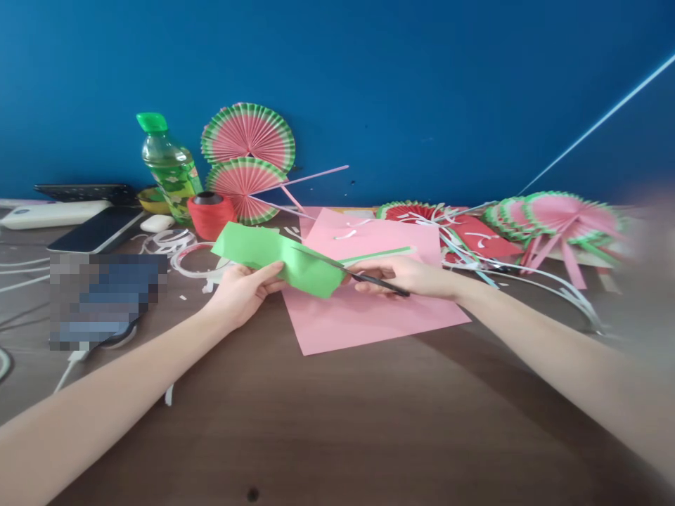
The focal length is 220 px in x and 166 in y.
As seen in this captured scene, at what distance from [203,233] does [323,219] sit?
20.9 cm

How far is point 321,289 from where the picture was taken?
259 mm

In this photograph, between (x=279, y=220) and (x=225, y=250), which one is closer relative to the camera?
(x=225, y=250)

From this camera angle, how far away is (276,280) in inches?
10.37

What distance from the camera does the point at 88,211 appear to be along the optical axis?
30.6cm

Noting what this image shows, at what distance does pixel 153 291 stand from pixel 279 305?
0.167m

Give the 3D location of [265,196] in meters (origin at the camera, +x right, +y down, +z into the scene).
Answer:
(-0.142, -0.150, 0.427)

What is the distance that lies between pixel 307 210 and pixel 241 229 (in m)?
0.208

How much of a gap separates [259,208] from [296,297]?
0.730ft

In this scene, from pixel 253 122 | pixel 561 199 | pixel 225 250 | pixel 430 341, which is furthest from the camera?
pixel 561 199

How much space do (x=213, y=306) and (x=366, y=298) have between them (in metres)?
0.186

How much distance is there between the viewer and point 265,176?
35.6 cm

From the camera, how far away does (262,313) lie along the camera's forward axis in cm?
26.2

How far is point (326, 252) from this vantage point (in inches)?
14.29

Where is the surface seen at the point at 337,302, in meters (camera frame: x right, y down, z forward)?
(-0.001, 0.084, 0.292)

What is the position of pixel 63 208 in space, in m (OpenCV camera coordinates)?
(-0.472, -0.105, 0.301)

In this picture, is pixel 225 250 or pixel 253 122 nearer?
pixel 225 250

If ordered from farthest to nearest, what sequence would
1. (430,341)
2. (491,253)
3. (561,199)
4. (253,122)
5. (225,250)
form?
(561,199)
(491,253)
(253,122)
(430,341)
(225,250)

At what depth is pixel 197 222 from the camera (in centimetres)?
31.2

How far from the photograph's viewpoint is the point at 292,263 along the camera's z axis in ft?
0.840

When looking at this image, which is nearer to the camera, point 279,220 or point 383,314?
point 383,314

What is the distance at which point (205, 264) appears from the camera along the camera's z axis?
302 millimetres

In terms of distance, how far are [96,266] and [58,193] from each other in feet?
0.848
